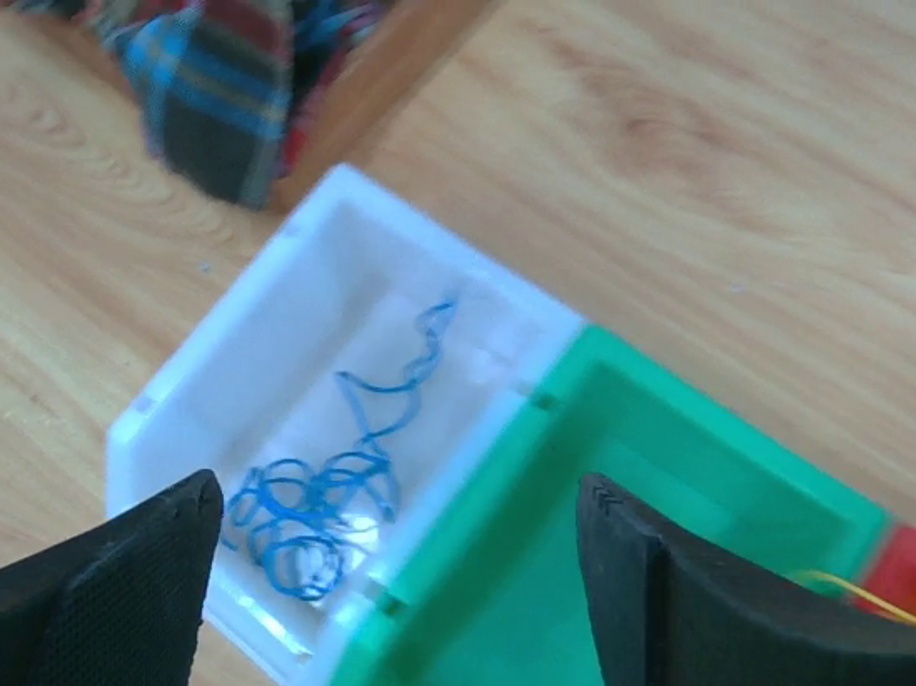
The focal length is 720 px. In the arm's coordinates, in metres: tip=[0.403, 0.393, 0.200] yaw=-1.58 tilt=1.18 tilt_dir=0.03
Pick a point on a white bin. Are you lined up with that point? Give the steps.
White bin: at (212, 359)
Spot straight below the gripper: (439, 543)
Error right in the image ~ -0.088 m
Error up in the image ~ 0.071 m
Image right, in the arm's axes = (cos(yaw), sin(yaw)) = (cos(-1.58), sin(-1.58)) = (-0.009, -1.000)
Image up, in the arm's axes = (-sin(yaw), cos(yaw)) = (1.000, -0.009)
Move = error right * image right + error up * image up = -0.088 * (-0.009, -1.000) + 0.071 * (1.000, -0.009) = (0.072, 0.087) m
Goal = tip + move = (0.403, 0.393) + (0.072, 0.087) = (0.475, 0.480) m
Distance to move = sqrt(0.072**2 + 0.087**2) = 0.113 m
Lined up (within 0.02 m)? 0.113 >= 0.02, so no
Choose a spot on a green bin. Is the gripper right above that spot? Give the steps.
Green bin: at (561, 568)
Spot straight below the gripper: (439, 543)
Error right in the image ~ 0.048 m
Error up in the image ~ -0.004 m
Image right, in the arm's axes = (cos(yaw), sin(yaw)) = (cos(-1.58), sin(-1.58)) = (-0.009, -1.000)
Image up, in the arm's axes = (-sin(yaw), cos(yaw)) = (1.000, -0.009)
Move = error right * image right + error up * image up = 0.048 * (-0.009, -1.000) + (-0.004) * (1.000, -0.009) = (-0.004, -0.048) m
Goal = tip + move = (0.403, 0.393) + (-0.004, -0.048) = (0.399, 0.345) m
Distance to move = sqrt((-0.004)**2 + (-0.048)**2) = 0.048 m
Lined up (within 0.02 m)? 0.048 >= 0.02, so no
